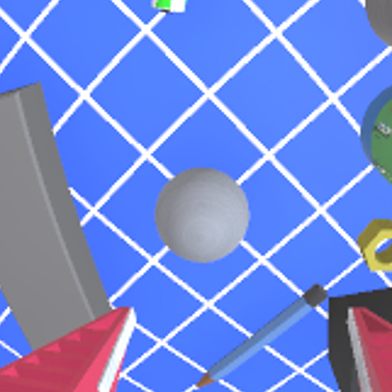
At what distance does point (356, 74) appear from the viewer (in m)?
0.186

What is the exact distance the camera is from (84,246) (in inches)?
8.49

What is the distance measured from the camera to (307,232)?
21.9 cm

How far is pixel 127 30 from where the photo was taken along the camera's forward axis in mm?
182

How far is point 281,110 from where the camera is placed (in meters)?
0.194

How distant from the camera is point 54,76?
0.624 feet

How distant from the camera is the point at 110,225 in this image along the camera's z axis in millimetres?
219

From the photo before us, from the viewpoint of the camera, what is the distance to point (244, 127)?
19.8cm

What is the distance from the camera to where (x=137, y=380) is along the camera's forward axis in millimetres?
264
